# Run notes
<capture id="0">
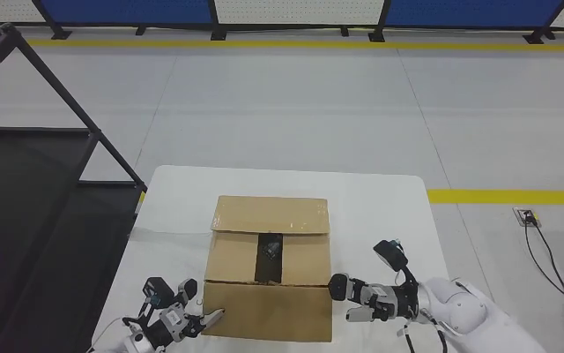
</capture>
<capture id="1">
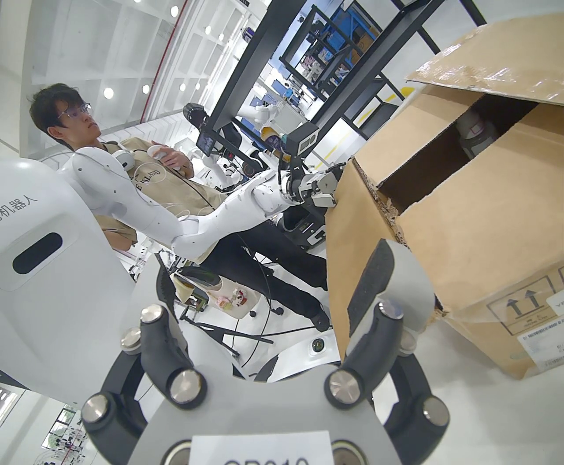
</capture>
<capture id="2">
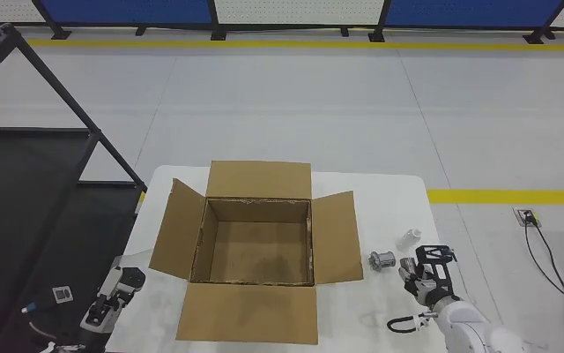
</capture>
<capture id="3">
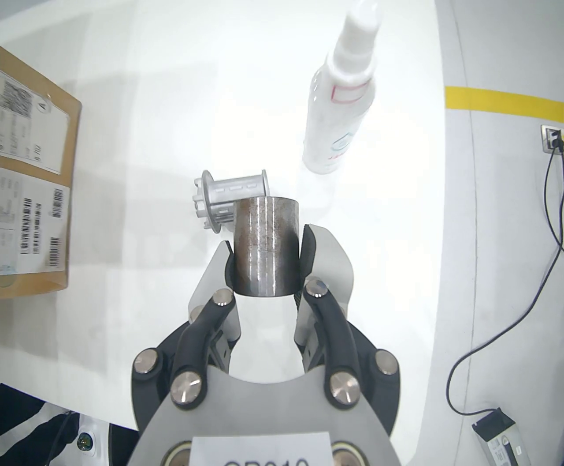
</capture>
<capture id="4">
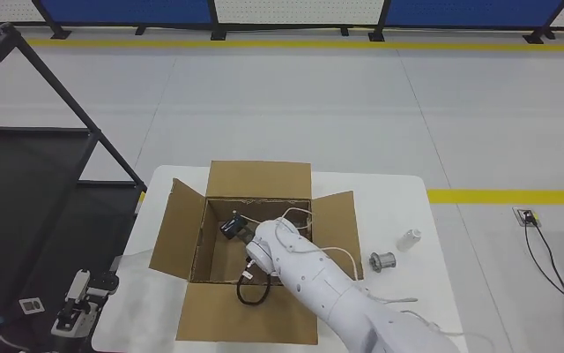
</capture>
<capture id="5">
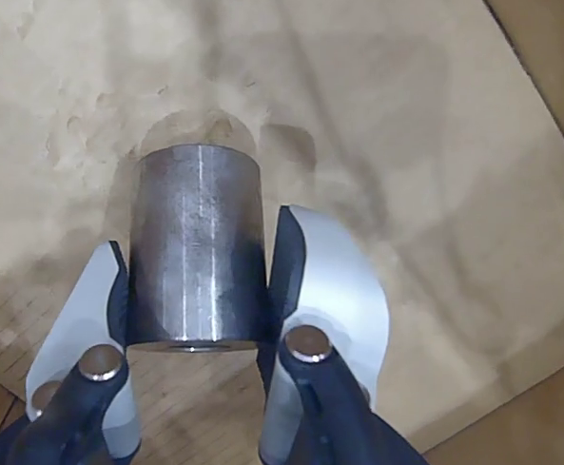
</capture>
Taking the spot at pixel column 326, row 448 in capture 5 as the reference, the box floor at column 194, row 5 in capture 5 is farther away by 63 mm.
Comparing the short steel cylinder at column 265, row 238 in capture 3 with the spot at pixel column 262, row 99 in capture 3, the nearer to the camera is the short steel cylinder at column 265, row 238 in capture 3.
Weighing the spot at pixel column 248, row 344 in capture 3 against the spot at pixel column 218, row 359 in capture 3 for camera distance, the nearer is the spot at pixel column 218, row 359 in capture 3.
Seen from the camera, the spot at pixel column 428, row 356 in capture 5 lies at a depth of 196 mm.
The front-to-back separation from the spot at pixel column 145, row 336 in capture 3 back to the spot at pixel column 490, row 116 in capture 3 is 578 mm.
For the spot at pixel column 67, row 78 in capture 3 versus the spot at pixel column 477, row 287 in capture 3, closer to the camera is the spot at pixel column 67, row 78 in capture 3.
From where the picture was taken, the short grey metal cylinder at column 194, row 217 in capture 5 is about 107 mm away.
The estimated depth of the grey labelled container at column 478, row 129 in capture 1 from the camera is 228 mm.
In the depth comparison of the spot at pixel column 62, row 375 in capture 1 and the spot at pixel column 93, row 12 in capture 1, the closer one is the spot at pixel column 62, row 375 in capture 1.
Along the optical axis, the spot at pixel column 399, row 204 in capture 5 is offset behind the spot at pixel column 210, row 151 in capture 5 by 57 mm.
